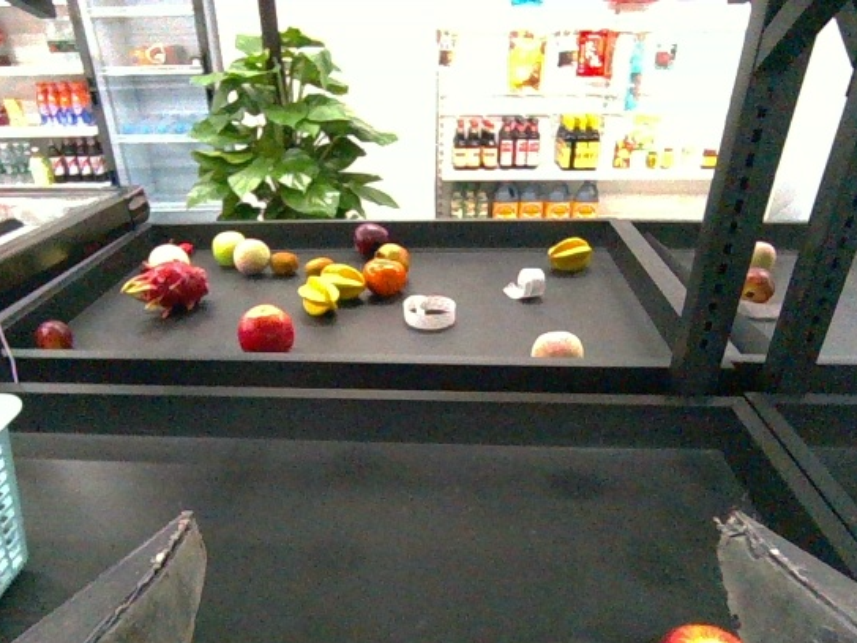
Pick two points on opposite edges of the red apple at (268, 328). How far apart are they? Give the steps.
True span ≈ 9.3 cm
Endpoints: (237, 328), (292, 328)
Span in the image = 292 - 237 = 55 px
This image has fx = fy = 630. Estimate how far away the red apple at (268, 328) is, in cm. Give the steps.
Depth = focal length * true span / span in the image = 630 * 9.3 / 55 = 106.5 cm
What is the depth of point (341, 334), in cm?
117.4
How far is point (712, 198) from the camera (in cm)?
73.8
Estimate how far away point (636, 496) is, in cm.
74.9
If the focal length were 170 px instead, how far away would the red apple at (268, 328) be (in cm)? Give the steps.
Depth = focal length * true span / span in the image = 170 * 9.3 / 55 = 28.7 cm
